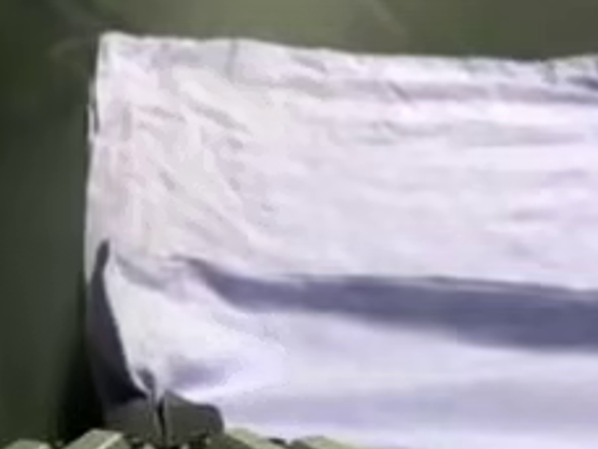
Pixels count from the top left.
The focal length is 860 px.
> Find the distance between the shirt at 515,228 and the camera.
The shirt at 515,228 sits about 36.8 centimetres away.
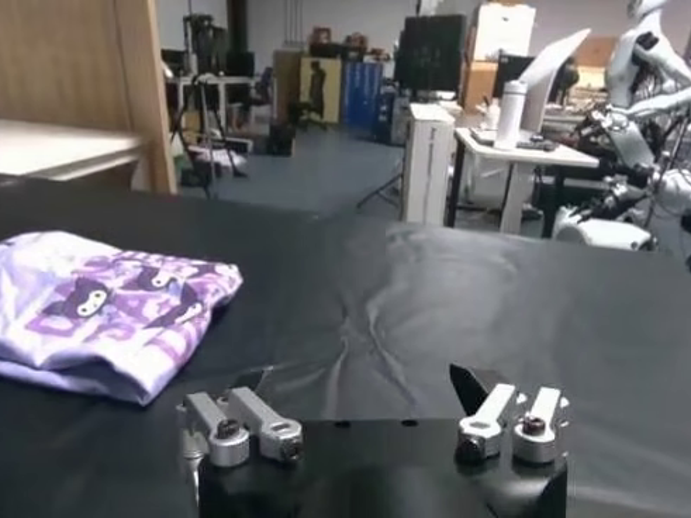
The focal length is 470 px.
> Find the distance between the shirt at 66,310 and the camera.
The shirt at 66,310 sits about 36.9 centimetres away.
